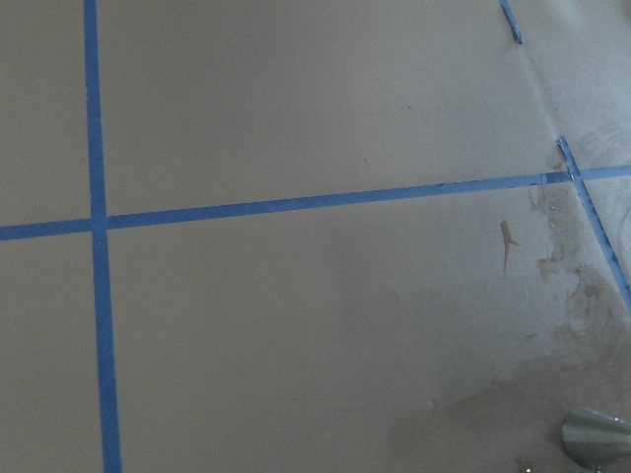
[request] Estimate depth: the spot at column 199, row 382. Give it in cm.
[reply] Measured from the camera, the spot at column 199, row 382 is 29.6 cm away.
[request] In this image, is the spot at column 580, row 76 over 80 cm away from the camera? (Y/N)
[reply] N
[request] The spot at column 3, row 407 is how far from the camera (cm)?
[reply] Seen from the camera, the spot at column 3, row 407 lies at a depth of 27.1 cm.
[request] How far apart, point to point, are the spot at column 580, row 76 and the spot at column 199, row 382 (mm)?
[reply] The 3D distance between the spot at column 580, row 76 and the spot at column 199, row 382 comes to 459 mm.
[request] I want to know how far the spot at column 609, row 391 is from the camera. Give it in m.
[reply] The camera is separated from the spot at column 609, row 391 by 0.347 m.
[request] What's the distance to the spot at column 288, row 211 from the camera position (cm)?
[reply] In camera coordinates, the spot at column 288, row 211 has a depth of 34.9 cm.
